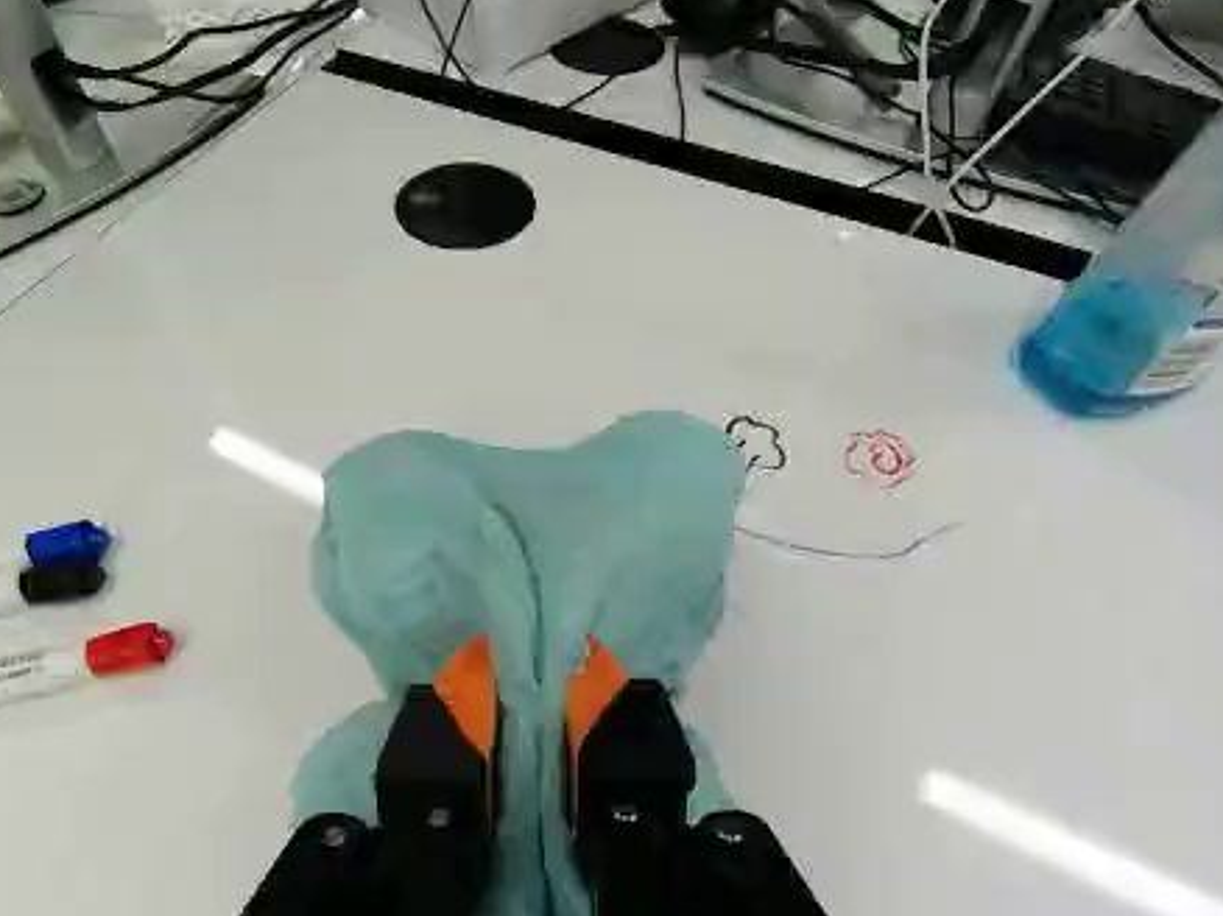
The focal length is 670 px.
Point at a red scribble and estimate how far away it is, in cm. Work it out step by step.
Location: (875, 453)
Edge pixels: (847, 442), (913, 472)
Apparent span = sqrt((913 - 847)^2 + (472 - 442)^2) = 72 px
Real span ≈ 3.4 cm
Distance from the camera = focal length * real span / apparent span = 670 * 3.4 / 72 = 31.6 cm
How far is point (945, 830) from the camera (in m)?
0.24
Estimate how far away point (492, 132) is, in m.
0.47
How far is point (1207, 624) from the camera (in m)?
0.28
